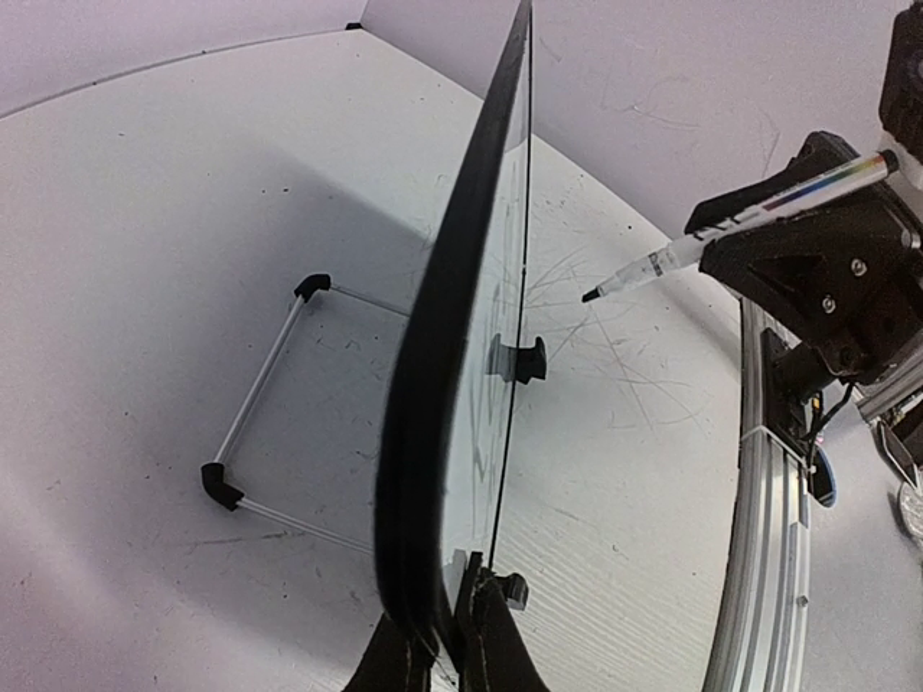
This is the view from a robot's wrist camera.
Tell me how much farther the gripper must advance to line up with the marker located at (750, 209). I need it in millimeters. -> 88 mm
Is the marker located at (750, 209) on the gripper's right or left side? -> Right
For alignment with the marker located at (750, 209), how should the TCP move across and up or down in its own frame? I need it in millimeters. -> Right 104 mm, up 65 mm
